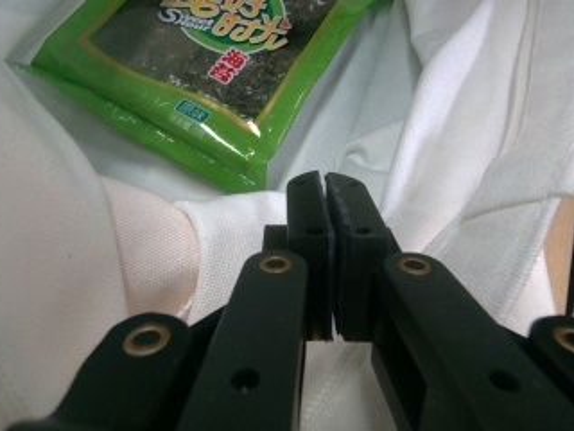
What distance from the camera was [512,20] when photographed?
14.5 cm

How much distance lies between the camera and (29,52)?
0.547ft

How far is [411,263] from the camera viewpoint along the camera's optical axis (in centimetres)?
7.7

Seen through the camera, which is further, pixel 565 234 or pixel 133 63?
pixel 565 234

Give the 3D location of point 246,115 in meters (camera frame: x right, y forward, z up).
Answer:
(-0.016, 0.160, 0.041)

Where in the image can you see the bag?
(230, 223)

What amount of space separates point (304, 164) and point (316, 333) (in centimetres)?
10.6

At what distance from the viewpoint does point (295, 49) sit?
17.7 cm

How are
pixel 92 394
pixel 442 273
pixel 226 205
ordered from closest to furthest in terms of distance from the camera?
1. pixel 92 394
2. pixel 442 273
3. pixel 226 205

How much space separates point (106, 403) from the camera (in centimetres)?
5.0

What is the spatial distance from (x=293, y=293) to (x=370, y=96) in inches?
5.93

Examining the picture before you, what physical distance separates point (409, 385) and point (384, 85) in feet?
0.521

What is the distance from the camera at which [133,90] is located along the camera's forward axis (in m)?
0.157

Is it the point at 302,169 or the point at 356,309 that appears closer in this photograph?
the point at 356,309

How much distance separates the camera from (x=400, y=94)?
185mm

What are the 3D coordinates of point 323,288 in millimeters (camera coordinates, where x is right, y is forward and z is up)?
(8, 85, -16)

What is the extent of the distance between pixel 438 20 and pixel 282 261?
0.154m

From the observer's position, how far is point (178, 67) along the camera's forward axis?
0.166 metres

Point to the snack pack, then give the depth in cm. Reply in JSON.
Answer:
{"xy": [212, 61], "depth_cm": 16.9}
